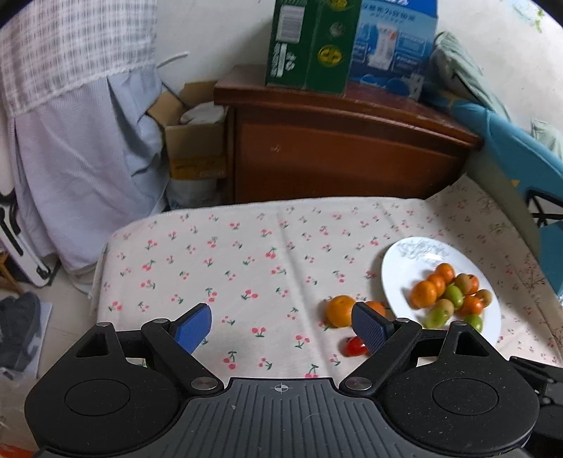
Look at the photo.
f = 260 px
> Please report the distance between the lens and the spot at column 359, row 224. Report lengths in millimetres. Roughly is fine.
Roughly 393 mm
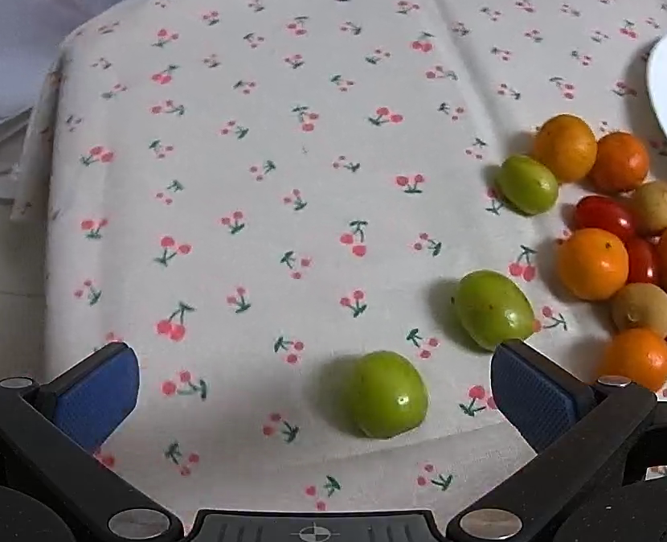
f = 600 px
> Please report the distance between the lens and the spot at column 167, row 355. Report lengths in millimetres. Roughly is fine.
Roughly 241 mm
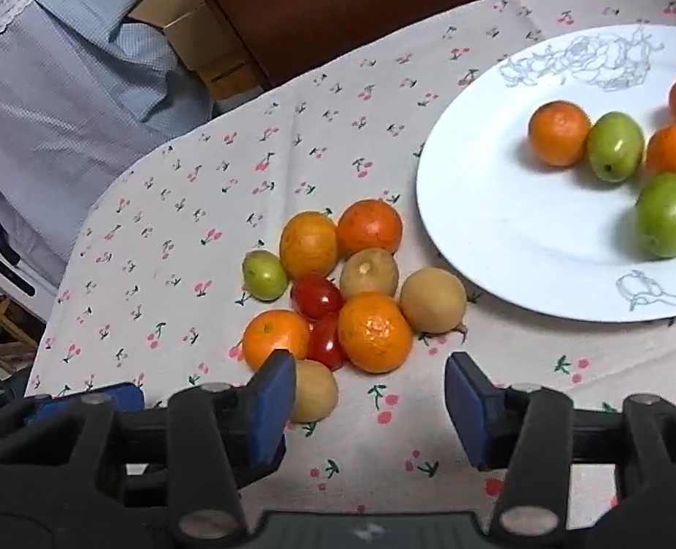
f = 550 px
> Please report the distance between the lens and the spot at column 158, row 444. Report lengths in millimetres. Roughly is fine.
Roughly 91 mm
